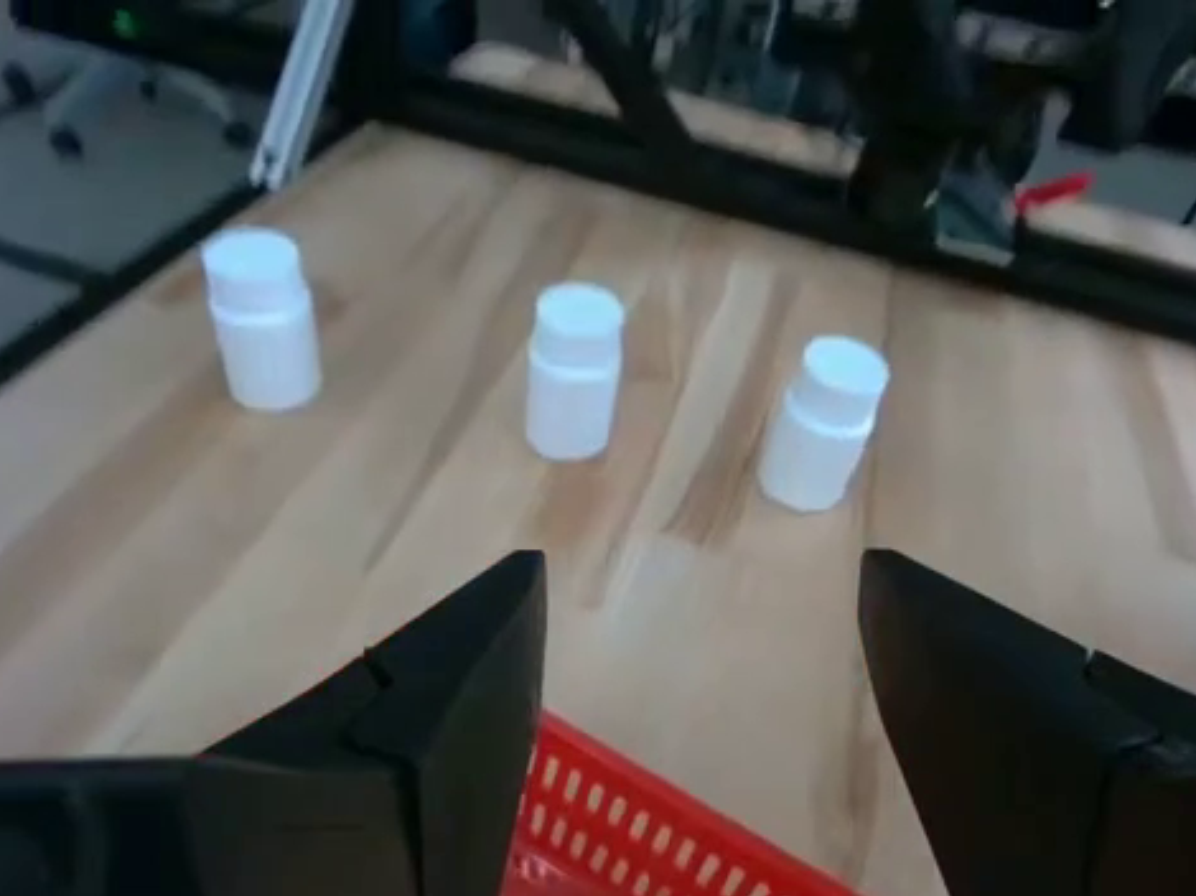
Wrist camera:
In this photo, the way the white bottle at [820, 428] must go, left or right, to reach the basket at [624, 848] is left.
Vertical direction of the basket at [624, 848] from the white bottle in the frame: down
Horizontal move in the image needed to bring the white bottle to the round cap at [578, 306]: left.
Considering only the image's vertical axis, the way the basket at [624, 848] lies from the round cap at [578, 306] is down.
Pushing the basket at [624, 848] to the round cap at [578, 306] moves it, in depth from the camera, farther
